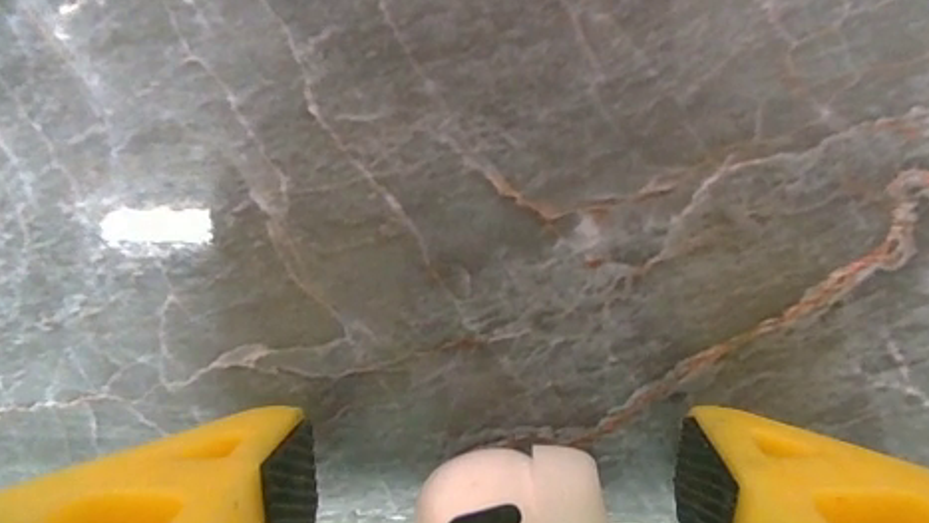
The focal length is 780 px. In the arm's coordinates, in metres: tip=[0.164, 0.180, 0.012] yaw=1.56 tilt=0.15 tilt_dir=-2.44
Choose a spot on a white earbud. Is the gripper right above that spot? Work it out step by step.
White earbud: at (516, 504)
Spot straight below the gripper: (496, 441)
Error right in the image ~ 0.003 m
Error up in the image ~ 0.000 m
Image right, in the arm's axes = (cos(yaw), sin(yaw)) = (cos(1.56), sin(1.56)) = (0.011, 1.000)
Image up, in the arm's axes = (-sin(yaw), cos(yaw)) = (-1.000, 0.011)
Move = error right * image right + error up * image up = 0.003 * (0.011, 1.000) + 0.000 * (-1.000, 0.011) = (0.000, 0.003) m
Goal = tip + move = (0.164, 0.180) + (0.000, 0.003) = (0.164, 0.183) m
Length of the move = sqrt(0.000**2 + 0.003**2) = 0.003 m
Lined up (within 0.02 m)? 0.003 < 0.02, so yes
